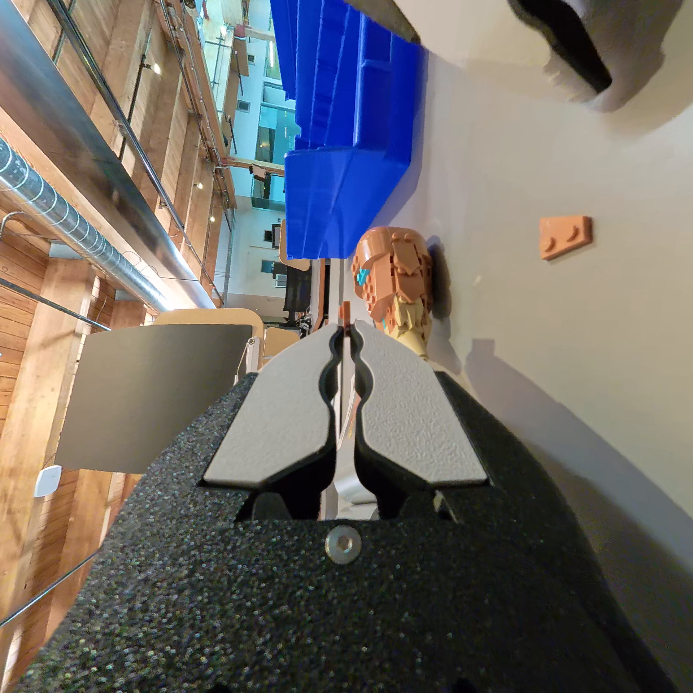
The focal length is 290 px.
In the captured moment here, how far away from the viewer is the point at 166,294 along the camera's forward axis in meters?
4.36

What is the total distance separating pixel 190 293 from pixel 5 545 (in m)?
3.60

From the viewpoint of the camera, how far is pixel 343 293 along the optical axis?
20.66 inches

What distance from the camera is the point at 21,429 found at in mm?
2761

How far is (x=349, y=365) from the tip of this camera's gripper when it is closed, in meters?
0.29

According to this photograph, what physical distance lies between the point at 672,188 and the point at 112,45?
5968 millimetres

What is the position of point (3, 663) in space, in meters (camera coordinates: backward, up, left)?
(-2.414, -2.636, 2.852)

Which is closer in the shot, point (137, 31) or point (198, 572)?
point (198, 572)

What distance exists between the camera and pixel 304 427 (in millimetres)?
76

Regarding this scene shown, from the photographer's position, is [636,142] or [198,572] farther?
[636,142]

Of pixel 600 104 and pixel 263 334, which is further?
pixel 263 334

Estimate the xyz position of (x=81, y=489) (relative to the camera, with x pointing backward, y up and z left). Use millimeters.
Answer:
(-3748, -1840, 3423)

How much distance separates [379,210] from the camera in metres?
0.33

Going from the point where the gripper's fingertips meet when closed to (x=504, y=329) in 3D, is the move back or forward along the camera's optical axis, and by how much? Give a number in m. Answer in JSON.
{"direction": "back", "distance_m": 0.020}

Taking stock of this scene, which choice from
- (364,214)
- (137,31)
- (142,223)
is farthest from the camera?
(137,31)

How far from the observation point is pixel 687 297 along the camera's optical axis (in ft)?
0.22

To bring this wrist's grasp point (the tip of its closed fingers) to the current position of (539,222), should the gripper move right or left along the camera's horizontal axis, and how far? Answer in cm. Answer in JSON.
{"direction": "right", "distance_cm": 7.4}

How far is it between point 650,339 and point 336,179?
0.25 m

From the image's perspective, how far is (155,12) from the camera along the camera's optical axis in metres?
4.40

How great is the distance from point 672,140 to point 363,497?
279mm

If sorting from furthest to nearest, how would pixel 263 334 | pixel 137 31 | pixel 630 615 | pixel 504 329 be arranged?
pixel 137 31, pixel 263 334, pixel 504 329, pixel 630 615

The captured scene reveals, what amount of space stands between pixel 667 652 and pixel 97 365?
835 mm

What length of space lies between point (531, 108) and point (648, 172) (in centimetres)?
6.5

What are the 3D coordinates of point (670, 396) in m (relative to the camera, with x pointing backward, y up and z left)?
(-0.069, -0.012, -0.077)

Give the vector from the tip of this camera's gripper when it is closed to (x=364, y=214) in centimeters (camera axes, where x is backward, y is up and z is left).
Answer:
(-18.8, 14.1, -2.1)

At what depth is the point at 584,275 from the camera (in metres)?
0.09

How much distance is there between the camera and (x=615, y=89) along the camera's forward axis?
0.09 meters
